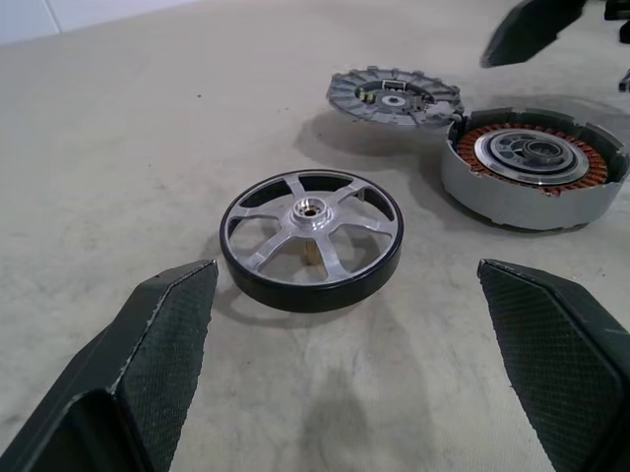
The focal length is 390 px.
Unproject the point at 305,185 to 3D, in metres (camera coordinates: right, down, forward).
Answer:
(-0.005, -0.029, 0.208)

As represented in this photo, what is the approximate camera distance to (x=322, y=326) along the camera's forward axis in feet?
0.543

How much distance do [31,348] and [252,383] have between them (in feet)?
0.334

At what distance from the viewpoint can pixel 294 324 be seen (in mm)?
168

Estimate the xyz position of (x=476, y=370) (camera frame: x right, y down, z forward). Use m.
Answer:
(0.061, 0.050, 0.146)

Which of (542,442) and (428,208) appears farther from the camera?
(428,208)

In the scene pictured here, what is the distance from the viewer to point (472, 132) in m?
0.238

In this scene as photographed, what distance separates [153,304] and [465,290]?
14.2 centimetres

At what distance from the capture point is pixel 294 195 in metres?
0.191

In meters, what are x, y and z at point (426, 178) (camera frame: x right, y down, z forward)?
(0.069, -0.038, 0.242)

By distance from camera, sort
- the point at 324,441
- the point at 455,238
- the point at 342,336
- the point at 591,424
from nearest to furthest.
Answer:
the point at 591,424 < the point at 324,441 < the point at 342,336 < the point at 455,238

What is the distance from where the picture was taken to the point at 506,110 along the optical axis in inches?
9.52

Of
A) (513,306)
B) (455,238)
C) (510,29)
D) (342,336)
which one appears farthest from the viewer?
(510,29)

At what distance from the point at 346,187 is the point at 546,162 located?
0.359 ft

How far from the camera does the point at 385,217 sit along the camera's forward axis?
20.1 cm

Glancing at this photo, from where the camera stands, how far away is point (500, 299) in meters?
0.093

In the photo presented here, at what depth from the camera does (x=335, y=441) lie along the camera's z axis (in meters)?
0.131

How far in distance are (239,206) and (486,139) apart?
15.0 cm

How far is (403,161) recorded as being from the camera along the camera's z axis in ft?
0.846

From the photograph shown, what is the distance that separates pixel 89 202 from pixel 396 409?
218 millimetres

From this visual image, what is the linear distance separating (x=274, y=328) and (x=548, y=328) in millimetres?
114

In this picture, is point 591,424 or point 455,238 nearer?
point 591,424
